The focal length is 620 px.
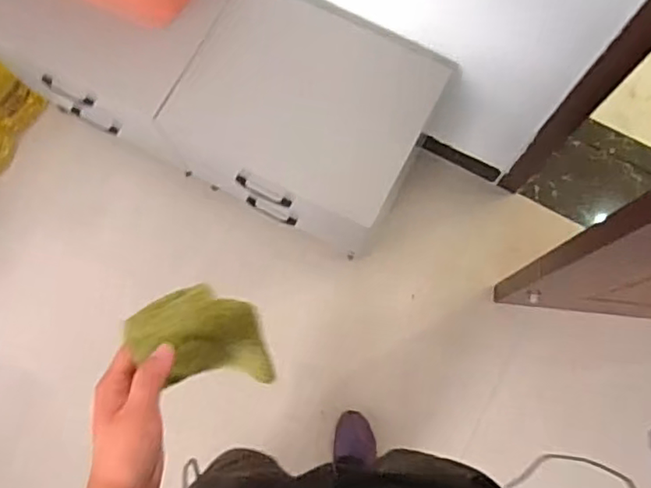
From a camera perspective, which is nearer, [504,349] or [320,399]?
[504,349]

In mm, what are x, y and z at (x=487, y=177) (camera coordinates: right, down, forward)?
(413, -170, 1567)

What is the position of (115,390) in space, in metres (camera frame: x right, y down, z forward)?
(-0.166, 0.116, 0.495)

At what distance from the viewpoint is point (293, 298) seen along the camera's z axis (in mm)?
1686

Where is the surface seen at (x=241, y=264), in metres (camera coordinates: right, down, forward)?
(-0.233, 0.057, 1.722)

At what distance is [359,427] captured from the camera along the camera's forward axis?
1.449 m

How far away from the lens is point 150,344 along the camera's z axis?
505mm

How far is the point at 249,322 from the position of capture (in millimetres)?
569

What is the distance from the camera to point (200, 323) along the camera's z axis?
1.731 ft

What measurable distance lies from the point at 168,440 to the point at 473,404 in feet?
2.572

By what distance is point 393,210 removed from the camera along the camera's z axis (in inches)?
62.93

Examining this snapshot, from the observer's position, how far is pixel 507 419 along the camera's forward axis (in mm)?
1497

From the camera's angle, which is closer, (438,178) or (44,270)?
(438,178)

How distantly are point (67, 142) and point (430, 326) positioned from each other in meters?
1.094

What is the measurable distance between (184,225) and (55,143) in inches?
15.85

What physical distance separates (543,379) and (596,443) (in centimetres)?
17.8

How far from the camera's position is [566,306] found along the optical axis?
142.6 centimetres

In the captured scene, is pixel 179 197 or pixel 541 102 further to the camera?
pixel 179 197

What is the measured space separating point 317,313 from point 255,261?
0.733ft

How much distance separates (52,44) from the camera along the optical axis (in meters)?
1.405

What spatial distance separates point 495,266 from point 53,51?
116.6 centimetres
